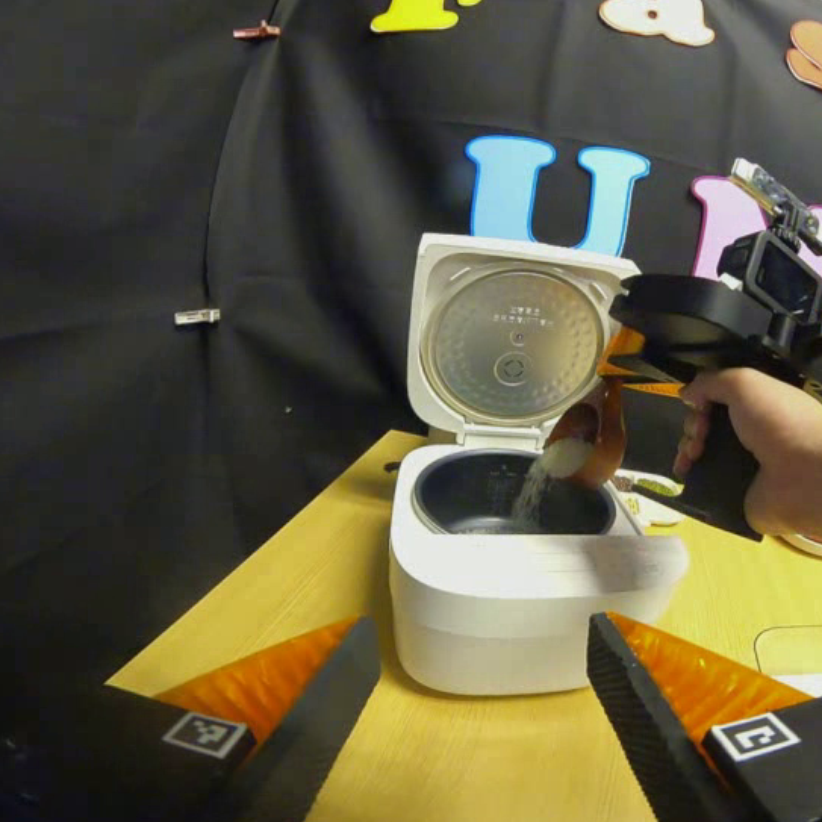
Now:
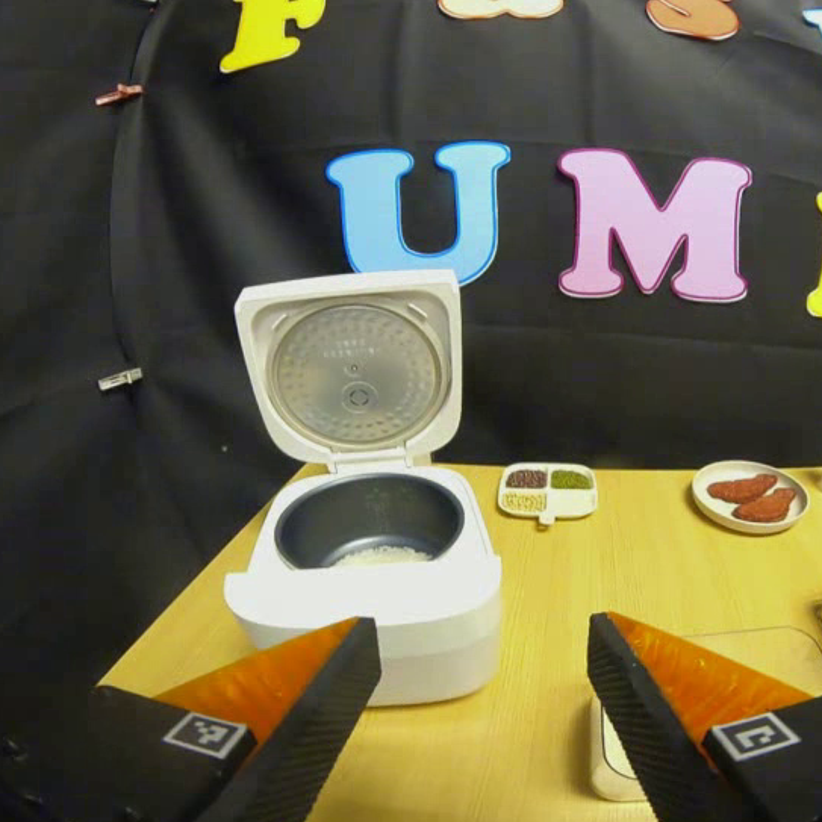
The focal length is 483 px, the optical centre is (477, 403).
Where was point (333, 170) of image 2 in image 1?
[474, 147]
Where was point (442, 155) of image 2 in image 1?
[585, 155]
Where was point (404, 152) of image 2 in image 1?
[548, 145]
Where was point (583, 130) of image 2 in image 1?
[717, 159]
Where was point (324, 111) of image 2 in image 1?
[472, 89]
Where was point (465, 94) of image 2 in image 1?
[613, 102]
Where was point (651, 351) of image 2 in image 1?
hidden
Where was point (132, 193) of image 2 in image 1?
[251, 130]
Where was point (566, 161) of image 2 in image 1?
[699, 185]
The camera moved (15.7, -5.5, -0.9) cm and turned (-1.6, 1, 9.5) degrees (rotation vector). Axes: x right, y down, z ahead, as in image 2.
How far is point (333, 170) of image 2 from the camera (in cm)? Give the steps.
Same point in image 1: (474, 147)
Lens distortion: too large to triangulate
Depth ≈ 76.8 cm
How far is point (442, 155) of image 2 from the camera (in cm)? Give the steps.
Same point in image 1: (585, 155)
Lens distortion: too large to triangulate
Depth ≈ 75.8 cm
